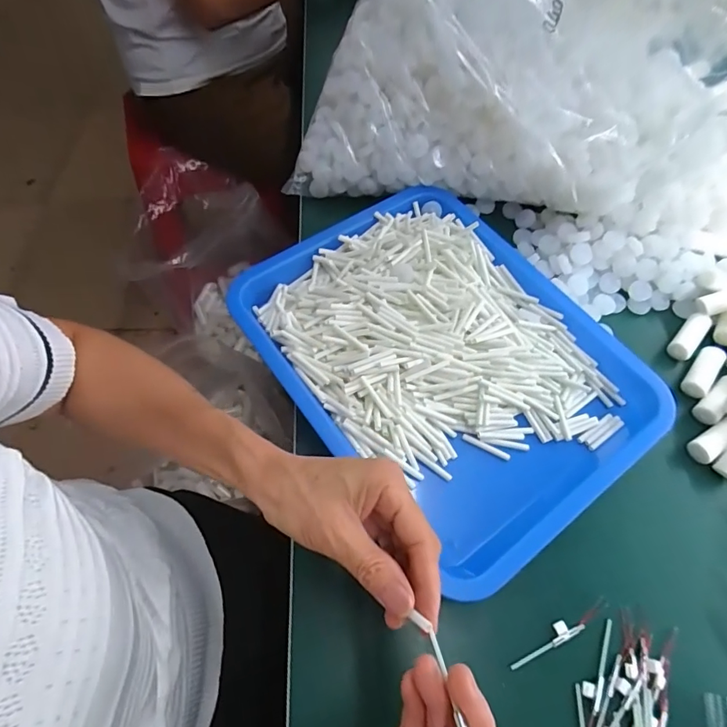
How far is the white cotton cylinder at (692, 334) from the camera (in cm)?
43.4
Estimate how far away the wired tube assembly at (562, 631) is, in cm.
32.1
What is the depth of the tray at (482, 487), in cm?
40.8
